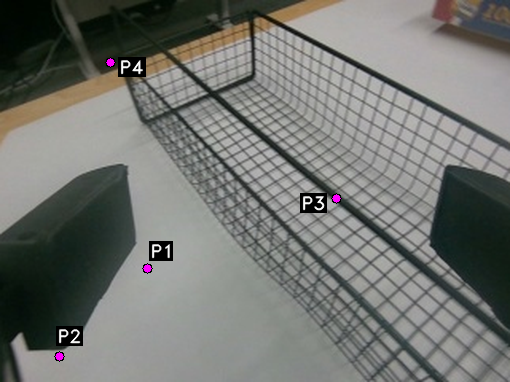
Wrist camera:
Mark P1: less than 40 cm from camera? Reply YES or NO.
YES
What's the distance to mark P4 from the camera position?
About 176.5 cm
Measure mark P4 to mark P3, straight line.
About 191.4 cm
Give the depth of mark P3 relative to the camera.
About 13.9 cm
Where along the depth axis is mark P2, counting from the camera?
About 21.8 cm
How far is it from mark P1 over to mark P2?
About 7.5 cm
